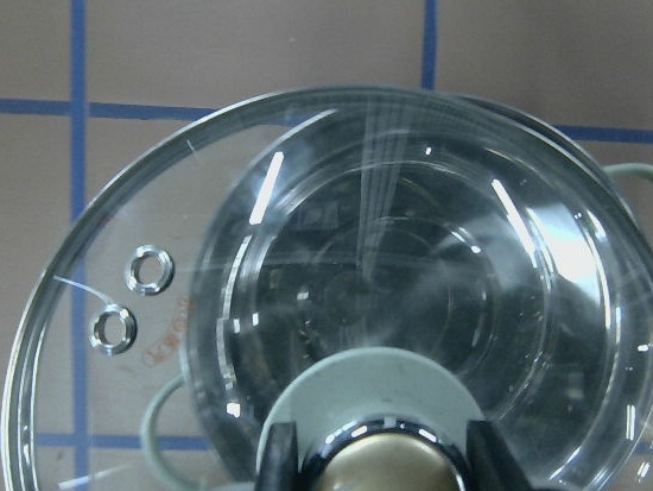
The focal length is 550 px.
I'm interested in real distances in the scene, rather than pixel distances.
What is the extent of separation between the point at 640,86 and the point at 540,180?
0.273m

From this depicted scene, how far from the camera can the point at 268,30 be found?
0.400 meters

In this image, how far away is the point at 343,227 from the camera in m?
0.219

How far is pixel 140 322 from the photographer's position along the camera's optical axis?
0.806 feet

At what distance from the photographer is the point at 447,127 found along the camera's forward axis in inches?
7.92

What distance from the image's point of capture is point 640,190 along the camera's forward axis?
41.0 cm

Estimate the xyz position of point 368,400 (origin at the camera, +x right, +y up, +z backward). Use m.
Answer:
(0.012, -0.044, -0.154)

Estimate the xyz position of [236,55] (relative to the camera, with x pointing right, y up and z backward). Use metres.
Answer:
(-0.065, 0.137, -0.401)

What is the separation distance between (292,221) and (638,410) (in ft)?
0.488

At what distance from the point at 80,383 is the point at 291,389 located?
0.290 metres

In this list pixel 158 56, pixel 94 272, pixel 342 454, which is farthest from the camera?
pixel 158 56

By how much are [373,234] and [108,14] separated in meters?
0.296

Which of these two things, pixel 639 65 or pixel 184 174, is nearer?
pixel 184 174

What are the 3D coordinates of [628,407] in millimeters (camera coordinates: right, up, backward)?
(114, -61, -204)

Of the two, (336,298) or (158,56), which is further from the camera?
(158,56)

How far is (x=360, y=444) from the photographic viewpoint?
13.8 cm

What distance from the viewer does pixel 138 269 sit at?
223 millimetres

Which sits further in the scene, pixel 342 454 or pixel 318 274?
pixel 318 274

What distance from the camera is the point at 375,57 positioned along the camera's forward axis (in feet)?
1.317

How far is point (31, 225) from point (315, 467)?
0.351 m

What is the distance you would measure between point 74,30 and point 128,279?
0.843 feet

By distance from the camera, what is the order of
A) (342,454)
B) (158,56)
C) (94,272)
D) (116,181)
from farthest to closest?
(158,56), (94,272), (116,181), (342,454)

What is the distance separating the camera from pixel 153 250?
0.701ft
